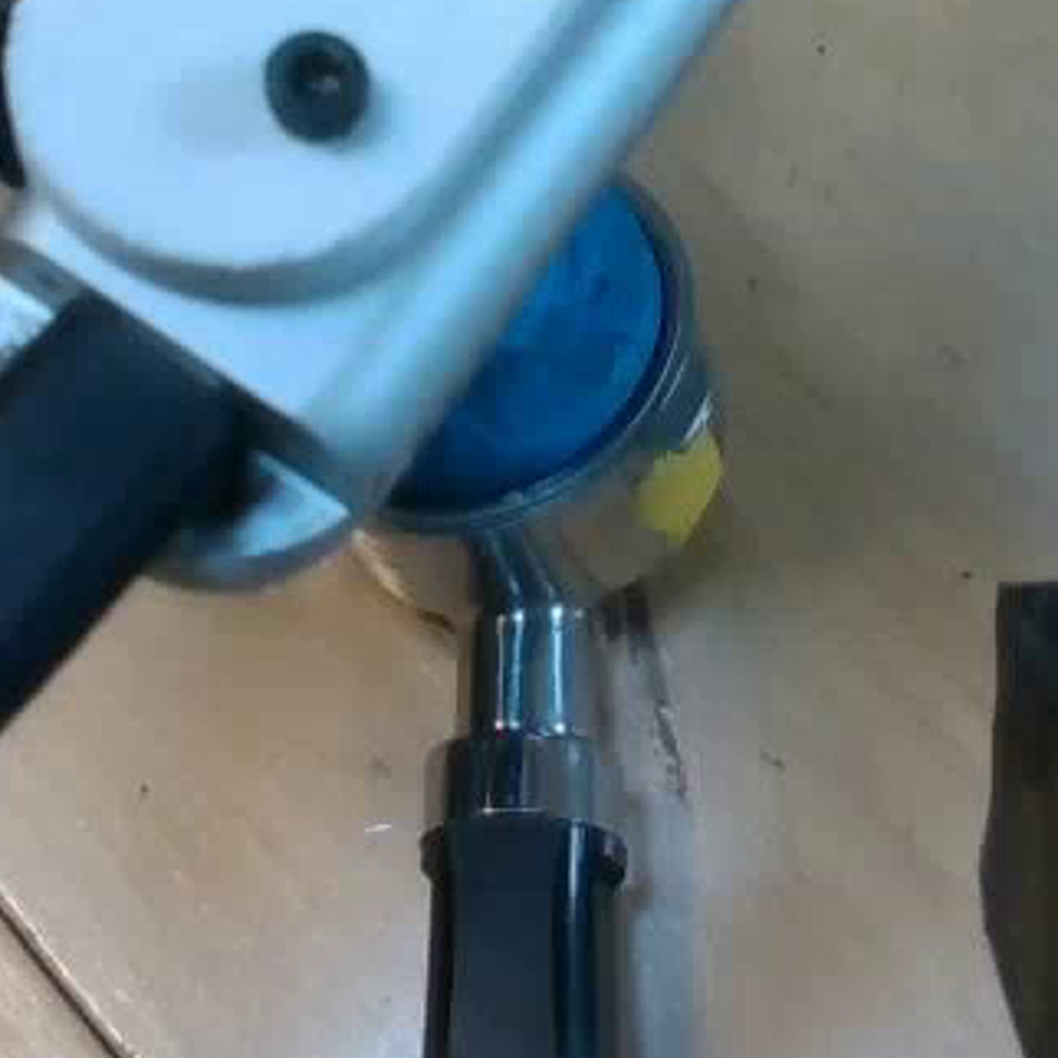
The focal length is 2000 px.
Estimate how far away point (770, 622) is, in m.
0.275
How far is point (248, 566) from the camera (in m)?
0.124
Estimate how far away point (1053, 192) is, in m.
0.299
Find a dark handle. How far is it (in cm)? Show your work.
Location: (527, 882)
Opposite edges: (432, 947), (612, 947)
Span in pixels = 612 − 432 = 180 px
Actual span ≈ 2.2 cm
Distance from the camera = focal length × actual span / span in pixels = 2000 × 2.2 / 180 = 24.4 cm
